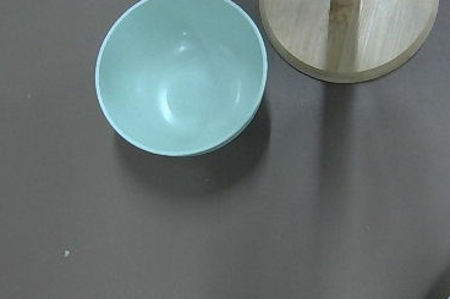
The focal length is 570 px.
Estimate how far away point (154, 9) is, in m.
0.45
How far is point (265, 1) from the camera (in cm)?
48.2
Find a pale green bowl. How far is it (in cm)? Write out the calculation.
Position in the image: (181, 61)
Endpoints: (95, 72), (265, 72)
Size in pixels = 265 - 95 = 170 px
True size ≈ 13.2 cm
Depth = focal length × true size / size in pixels = 570 × 13.2 / 170 = 44.3 cm
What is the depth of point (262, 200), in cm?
46.8
